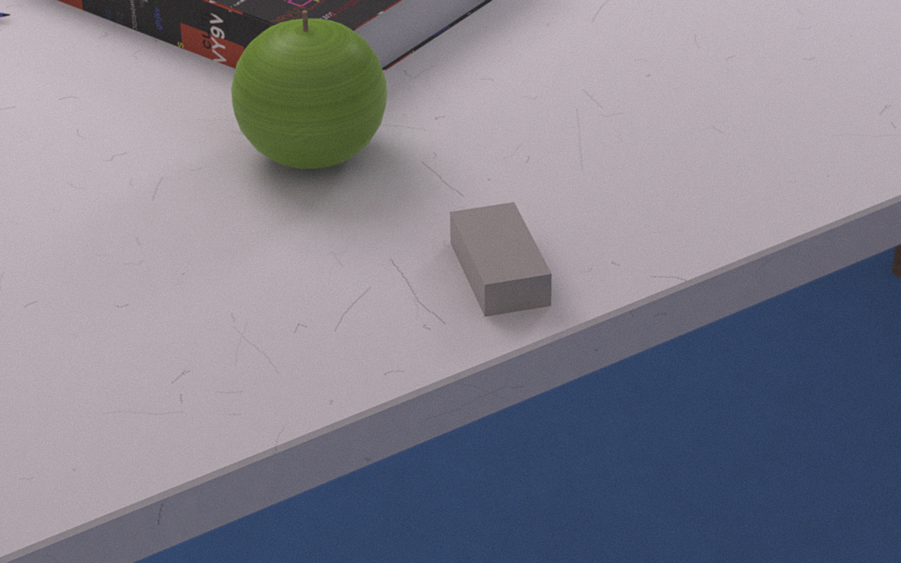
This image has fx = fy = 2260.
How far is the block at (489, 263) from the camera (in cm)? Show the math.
Actual span: about 3.5 cm
Opposite edges: (465, 275), (534, 242)
Span in pixels = sqrt((534 - 465)^2 + (275 - 242)^2) = 76 px
Distance = focal length * actual span / span in pixels = 2260 * 3.5 / 76 = 104.1 cm
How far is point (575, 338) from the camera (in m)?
1.00
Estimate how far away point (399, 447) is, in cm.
97.0
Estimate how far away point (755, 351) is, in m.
2.54
